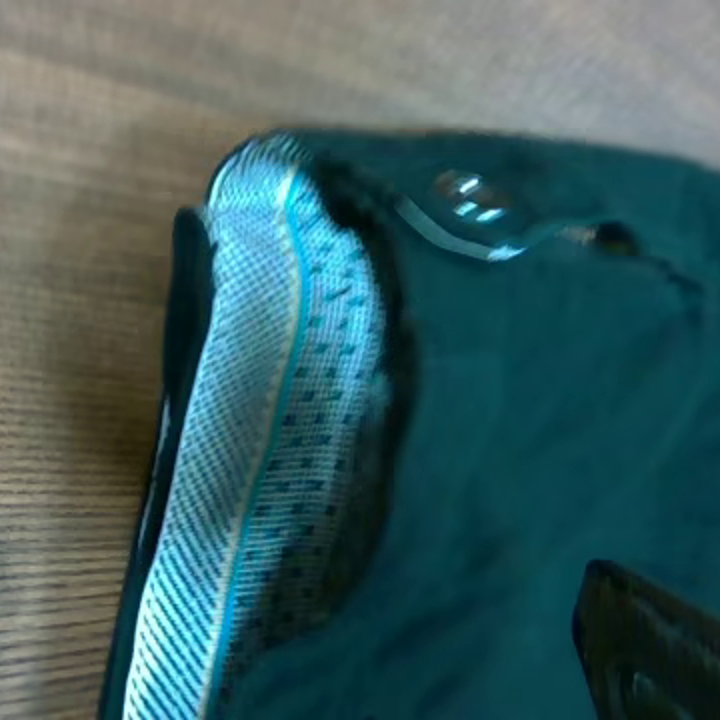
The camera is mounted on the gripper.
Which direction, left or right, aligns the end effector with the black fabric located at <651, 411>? right
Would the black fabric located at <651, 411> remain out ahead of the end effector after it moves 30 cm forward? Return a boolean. False
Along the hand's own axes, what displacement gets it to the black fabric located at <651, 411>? 13.5 cm to the right, 4.3 cm down, 12.6 cm forward
